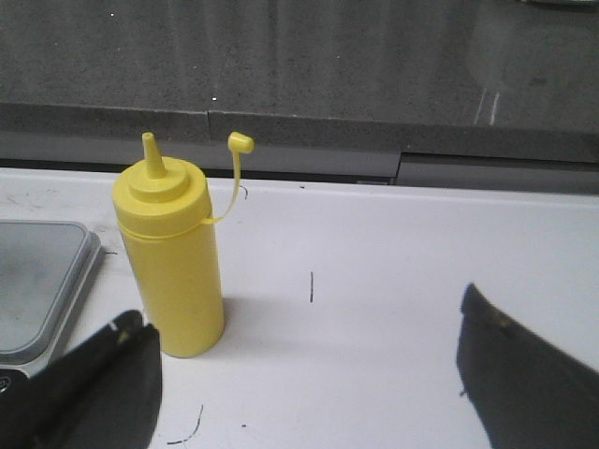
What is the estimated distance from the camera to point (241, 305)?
431mm

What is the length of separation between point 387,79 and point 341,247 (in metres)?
0.24

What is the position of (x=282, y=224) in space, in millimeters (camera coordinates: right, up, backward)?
(-16, -12, -518)

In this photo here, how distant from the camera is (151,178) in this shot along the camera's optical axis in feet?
0.95

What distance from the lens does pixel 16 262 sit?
0.41 meters

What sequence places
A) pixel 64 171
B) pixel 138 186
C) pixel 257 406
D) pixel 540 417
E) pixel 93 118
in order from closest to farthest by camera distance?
pixel 540 417 < pixel 138 186 < pixel 257 406 < pixel 93 118 < pixel 64 171

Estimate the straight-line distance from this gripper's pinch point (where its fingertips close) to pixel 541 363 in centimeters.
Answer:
5.3

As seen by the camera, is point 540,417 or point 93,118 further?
point 93,118

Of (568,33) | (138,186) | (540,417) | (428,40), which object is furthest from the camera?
(568,33)

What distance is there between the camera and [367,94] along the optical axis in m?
0.55

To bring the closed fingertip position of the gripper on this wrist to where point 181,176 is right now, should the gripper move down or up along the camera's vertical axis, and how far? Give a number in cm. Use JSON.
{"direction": "up", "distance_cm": 5.6}

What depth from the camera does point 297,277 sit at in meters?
0.46

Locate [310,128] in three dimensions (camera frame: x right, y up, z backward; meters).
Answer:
(0.015, 0.096, -0.517)

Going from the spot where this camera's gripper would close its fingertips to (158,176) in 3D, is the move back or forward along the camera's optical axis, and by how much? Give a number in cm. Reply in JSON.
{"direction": "forward", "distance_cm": 17.5}

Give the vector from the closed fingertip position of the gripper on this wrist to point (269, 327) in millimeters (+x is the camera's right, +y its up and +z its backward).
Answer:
(-28, -71, -298)

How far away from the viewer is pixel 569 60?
651 mm

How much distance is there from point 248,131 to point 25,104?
0.24 m

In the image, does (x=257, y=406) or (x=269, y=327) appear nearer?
(x=257, y=406)

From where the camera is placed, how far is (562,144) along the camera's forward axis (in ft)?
1.68

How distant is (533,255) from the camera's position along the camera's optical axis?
0.49m

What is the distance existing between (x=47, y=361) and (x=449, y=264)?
14.85 inches

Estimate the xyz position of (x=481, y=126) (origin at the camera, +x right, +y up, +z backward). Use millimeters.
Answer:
(202, 95, -506)

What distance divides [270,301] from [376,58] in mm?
380

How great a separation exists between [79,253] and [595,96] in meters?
0.61

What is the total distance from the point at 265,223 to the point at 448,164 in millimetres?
234

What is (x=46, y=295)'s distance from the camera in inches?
15.23
